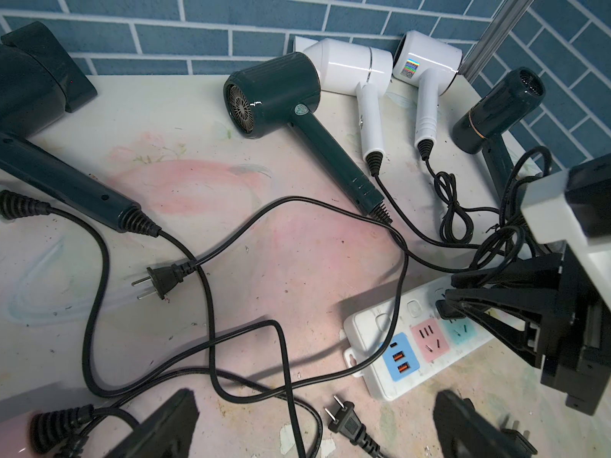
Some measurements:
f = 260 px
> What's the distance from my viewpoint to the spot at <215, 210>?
295mm.
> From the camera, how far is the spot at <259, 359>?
235mm.
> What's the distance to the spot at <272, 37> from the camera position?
411mm.
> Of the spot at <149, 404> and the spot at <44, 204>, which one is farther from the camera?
The spot at <44, 204>.
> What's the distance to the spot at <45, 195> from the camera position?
260mm.
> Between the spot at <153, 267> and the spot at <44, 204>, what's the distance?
109mm.
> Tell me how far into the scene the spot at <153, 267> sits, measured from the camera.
253mm.
